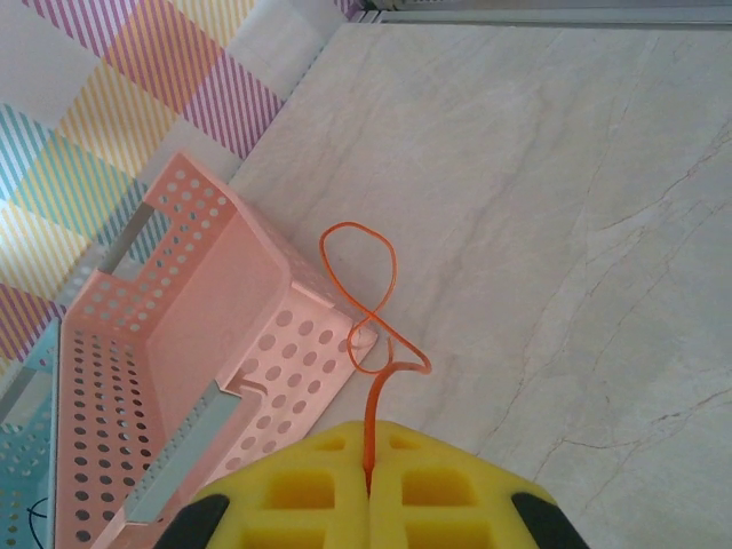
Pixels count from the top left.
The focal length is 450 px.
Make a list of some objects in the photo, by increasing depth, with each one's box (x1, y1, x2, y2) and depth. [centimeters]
- pink plastic basket: [55, 154, 357, 549], 37.0 cm
- colorful checkered fabric: [0, 0, 359, 375], 45.7 cm
- blue plastic basket: [0, 320, 59, 549], 45.9 cm

